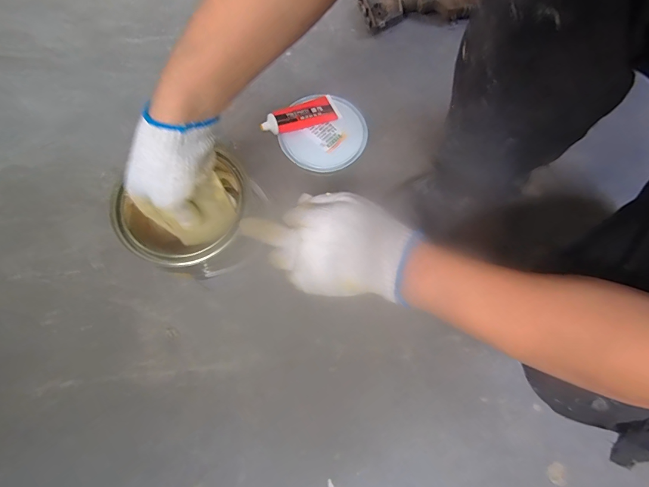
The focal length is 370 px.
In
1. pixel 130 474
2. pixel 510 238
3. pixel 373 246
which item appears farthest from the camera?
pixel 510 238

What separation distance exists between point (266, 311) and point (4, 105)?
1.890 feet

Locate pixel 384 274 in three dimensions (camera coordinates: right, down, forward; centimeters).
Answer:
(5.4, 2.7, 32.6)

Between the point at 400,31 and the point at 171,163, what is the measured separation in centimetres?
56.9

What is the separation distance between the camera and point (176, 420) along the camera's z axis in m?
0.505

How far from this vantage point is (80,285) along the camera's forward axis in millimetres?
560

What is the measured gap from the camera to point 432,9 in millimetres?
726

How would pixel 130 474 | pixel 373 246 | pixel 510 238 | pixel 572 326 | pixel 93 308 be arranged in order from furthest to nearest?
pixel 510 238, pixel 93 308, pixel 130 474, pixel 373 246, pixel 572 326

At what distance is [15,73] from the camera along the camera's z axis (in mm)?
678

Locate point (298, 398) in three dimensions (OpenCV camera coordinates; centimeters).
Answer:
(-3.5, 21.5, 51.7)

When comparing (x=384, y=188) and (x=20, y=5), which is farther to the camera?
(x=20, y=5)

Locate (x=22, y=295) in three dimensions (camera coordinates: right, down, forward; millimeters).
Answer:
(-438, 76, 557)

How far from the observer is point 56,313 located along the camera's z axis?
549 mm

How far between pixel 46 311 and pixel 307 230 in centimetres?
45.0

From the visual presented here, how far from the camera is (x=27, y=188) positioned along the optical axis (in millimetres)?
603

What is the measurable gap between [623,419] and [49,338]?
0.683 meters

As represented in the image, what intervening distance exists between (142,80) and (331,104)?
1.081 ft

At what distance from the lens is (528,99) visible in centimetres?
32.0

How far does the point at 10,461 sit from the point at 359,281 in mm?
514

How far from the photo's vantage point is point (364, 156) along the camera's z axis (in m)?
0.628

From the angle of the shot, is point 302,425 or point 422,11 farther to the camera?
point 422,11

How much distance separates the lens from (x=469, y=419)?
0.514 meters

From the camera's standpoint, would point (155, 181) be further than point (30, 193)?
No
